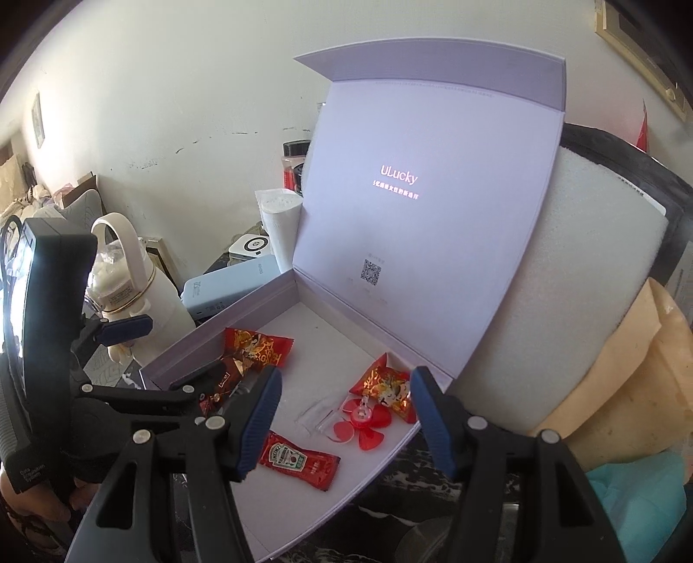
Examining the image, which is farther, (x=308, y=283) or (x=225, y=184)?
(x=225, y=184)

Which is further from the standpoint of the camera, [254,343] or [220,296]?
[220,296]

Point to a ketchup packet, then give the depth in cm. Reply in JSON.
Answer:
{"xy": [299, 459], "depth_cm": 20.2}

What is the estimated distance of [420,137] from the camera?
0.171 m

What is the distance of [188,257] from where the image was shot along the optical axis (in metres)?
0.722

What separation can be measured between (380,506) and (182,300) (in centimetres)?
34.7

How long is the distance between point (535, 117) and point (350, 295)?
22.6 cm

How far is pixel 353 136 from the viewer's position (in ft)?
0.692

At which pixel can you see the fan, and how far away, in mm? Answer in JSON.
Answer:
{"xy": [361, 420], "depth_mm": 211}

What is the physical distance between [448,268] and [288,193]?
22.1 centimetres

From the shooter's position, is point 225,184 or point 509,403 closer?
point 509,403

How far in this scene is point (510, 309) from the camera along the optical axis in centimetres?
16.6

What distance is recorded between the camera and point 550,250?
0.136 m

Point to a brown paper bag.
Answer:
[627,381]

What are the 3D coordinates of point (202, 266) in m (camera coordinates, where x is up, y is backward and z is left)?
(0.103, -0.723, 0.434)

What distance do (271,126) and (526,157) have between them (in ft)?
1.350

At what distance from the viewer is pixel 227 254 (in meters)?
0.448

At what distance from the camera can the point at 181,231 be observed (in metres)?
0.644

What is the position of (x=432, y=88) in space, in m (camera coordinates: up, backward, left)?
(0.163, -0.149, -0.068)

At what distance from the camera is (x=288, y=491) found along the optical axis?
18.7 cm
